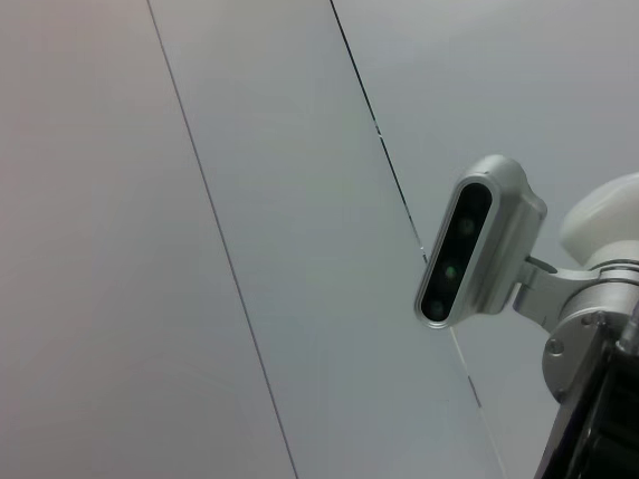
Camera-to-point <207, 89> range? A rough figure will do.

Approximately 27 inches.

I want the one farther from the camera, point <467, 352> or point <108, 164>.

It's point <467, 352>.

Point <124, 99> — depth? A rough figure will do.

It's 23 inches away.

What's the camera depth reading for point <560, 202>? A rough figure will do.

Somewhere near 33 inches.

